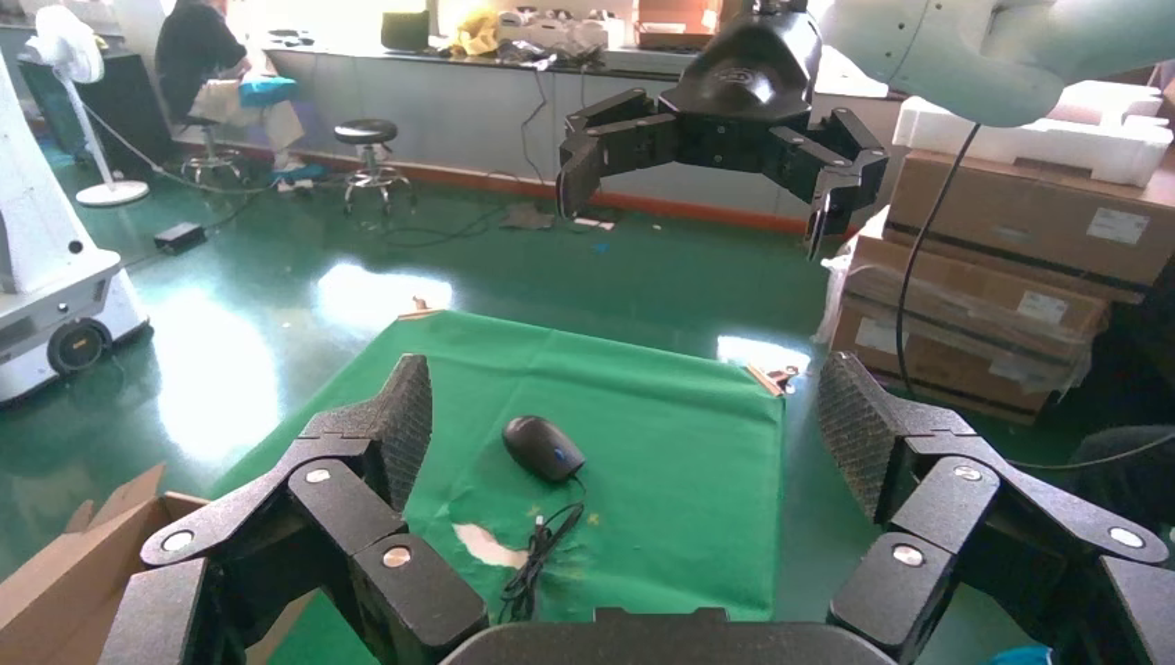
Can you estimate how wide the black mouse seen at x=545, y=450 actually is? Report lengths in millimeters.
62mm.

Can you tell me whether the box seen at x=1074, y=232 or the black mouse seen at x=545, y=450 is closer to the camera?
The black mouse.

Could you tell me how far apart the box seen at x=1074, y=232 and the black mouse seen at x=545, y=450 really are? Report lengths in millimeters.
928mm.

